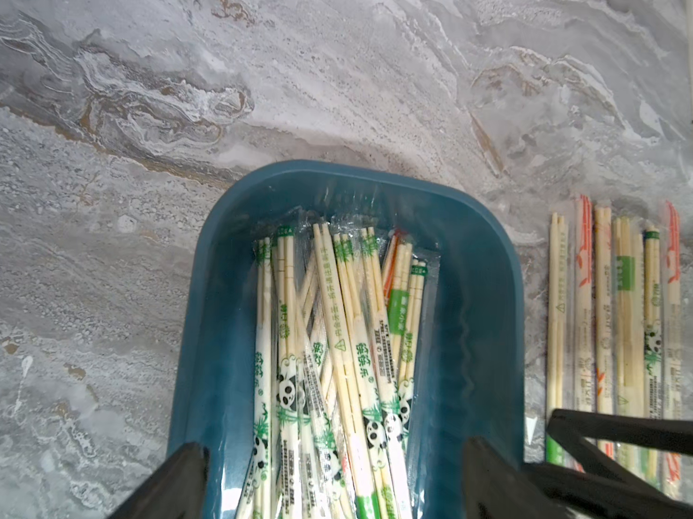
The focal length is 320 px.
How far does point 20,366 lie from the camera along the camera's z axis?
0.514ft

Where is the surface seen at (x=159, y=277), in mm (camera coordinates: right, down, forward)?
(-110, 10, 180)

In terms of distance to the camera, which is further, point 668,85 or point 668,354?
point 668,85

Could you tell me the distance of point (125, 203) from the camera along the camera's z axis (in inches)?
7.13

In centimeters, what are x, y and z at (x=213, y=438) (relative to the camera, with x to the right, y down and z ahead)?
(-7.1, 8.9, 16.1)

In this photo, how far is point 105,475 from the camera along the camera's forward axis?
160mm

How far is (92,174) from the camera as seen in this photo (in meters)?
0.178

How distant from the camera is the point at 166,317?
7.03 inches

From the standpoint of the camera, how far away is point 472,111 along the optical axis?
0.255 metres

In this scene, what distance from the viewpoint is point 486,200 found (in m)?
0.248

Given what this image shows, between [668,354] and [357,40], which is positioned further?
[668,354]

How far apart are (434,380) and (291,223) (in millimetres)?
128

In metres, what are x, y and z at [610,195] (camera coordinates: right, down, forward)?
(0.224, -0.050, 0.282)

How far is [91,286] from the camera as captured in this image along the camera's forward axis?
0.560 feet

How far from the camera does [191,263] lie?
0.186 m

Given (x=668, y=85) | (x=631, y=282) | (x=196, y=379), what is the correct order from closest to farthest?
(x=196, y=379), (x=631, y=282), (x=668, y=85)

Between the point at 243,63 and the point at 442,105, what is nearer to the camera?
the point at 243,63

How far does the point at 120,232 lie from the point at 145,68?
98 mm

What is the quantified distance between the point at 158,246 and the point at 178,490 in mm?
143

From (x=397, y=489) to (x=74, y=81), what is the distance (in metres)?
0.291

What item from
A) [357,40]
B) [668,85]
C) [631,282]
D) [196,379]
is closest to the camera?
[196,379]

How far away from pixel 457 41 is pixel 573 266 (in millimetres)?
190

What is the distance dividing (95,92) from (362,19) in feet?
0.604
